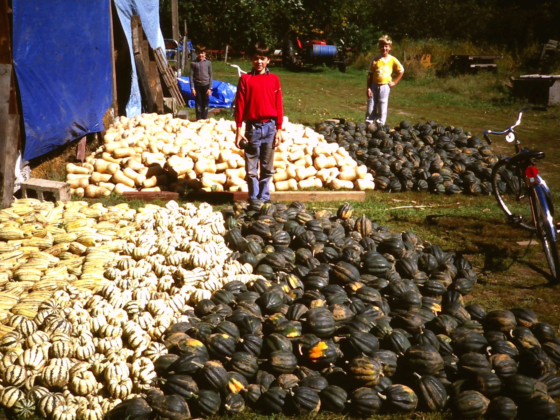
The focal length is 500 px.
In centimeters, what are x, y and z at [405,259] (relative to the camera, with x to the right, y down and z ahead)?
(141, 56, 559)

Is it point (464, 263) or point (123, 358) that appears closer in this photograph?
point (123, 358)

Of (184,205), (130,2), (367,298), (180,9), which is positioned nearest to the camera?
(367,298)

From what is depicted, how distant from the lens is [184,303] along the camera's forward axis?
4710 mm

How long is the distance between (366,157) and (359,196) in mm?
1624

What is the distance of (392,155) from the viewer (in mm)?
10333

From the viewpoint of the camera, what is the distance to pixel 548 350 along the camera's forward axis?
173 inches

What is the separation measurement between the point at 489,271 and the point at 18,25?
817 cm

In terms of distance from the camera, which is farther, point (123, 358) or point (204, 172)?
point (204, 172)

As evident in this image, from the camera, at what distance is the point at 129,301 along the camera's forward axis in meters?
4.59

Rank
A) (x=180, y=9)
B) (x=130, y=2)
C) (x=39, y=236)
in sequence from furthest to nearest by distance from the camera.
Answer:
(x=180, y=9), (x=130, y=2), (x=39, y=236)

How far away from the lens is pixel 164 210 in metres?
6.50

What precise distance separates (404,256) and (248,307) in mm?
2090

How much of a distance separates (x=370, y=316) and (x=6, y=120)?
611 cm

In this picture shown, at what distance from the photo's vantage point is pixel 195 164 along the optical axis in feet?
28.9

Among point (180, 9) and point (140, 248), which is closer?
point (140, 248)

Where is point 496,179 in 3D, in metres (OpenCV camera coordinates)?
(4.14, -0.58, 9.44)

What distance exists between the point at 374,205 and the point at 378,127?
3.87 m

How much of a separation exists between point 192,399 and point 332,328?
134 cm

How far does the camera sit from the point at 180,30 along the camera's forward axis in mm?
32646

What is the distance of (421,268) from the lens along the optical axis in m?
5.73

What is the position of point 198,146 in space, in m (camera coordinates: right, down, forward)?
(-1.52, -1.19, 9.28)

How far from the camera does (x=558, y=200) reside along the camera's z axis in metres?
9.08
